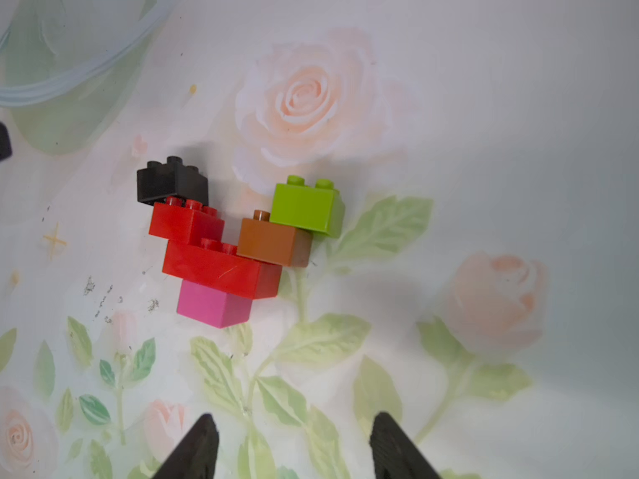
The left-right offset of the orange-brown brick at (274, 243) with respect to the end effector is 0.011 m to the left.
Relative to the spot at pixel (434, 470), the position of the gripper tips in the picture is higher.
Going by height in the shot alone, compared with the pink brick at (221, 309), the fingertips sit lower.
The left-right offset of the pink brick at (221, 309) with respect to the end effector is 0.043 m to the left.
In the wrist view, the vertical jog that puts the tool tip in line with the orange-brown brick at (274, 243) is 0.030 m up.
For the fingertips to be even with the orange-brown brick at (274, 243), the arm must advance 0.074 m.
